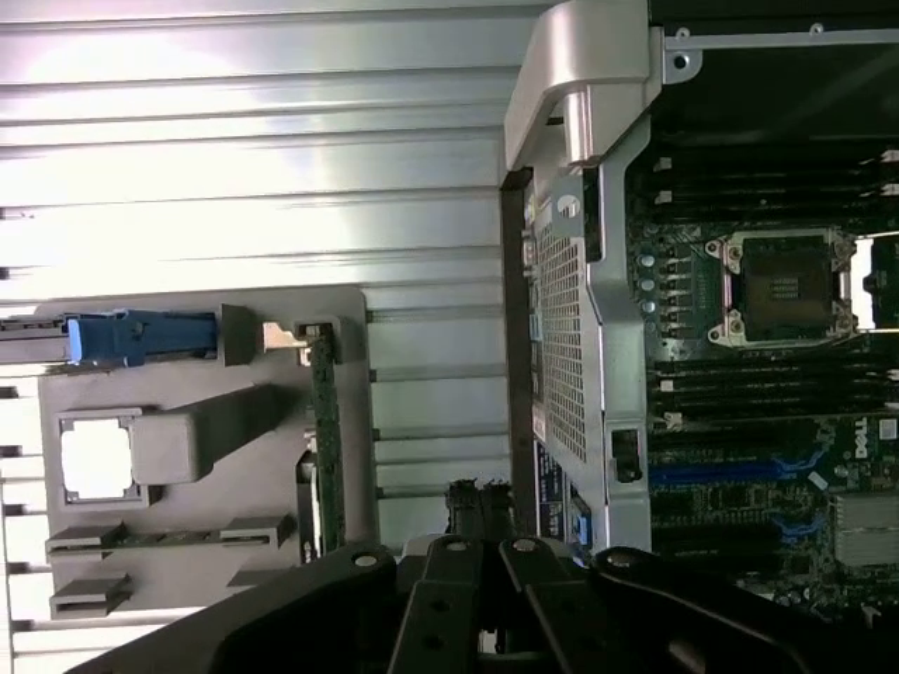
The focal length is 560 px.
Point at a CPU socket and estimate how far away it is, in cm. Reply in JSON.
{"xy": [784, 277], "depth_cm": 35.1}
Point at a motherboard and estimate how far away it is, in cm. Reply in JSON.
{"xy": [763, 249], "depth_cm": 35.1}
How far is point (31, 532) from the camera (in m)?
0.373
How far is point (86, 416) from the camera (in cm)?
35.1
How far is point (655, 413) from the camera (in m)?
0.351
